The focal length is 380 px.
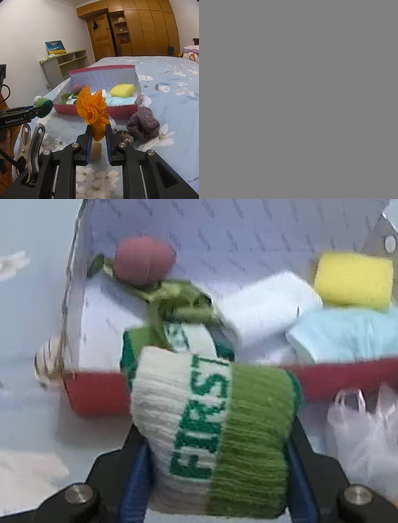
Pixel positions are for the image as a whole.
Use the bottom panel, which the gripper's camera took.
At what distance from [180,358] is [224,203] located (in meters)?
0.230

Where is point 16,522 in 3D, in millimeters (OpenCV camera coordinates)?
(-42, 38, 73)

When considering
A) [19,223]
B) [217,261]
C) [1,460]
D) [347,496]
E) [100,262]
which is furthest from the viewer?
[19,223]

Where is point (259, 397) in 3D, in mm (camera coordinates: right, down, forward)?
(17, 10, 104)

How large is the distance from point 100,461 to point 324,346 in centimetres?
19.0

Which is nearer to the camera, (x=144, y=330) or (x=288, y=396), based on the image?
(x=288, y=396)

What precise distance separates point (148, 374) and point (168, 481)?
0.031 metres

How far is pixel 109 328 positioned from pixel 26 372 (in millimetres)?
69

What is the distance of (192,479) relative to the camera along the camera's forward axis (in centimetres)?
10.0

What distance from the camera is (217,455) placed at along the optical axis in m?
0.098

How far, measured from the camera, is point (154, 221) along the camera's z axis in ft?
0.990

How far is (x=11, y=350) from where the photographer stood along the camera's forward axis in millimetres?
237

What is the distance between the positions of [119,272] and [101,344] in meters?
0.059

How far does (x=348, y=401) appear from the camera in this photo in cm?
22.1

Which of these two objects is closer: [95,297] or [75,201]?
[95,297]

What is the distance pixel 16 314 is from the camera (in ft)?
0.856

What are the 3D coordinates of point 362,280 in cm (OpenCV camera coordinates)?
(13.6, -6.5, 28.4)

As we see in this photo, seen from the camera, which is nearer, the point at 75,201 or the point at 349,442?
the point at 349,442

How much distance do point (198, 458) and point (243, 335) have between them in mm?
165

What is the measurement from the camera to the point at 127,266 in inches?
10.65

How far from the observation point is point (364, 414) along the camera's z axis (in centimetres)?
21.1

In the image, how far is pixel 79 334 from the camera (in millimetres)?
248

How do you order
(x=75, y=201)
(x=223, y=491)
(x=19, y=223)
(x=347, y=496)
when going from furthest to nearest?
(x=75, y=201) → (x=19, y=223) → (x=223, y=491) → (x=347, y=496)
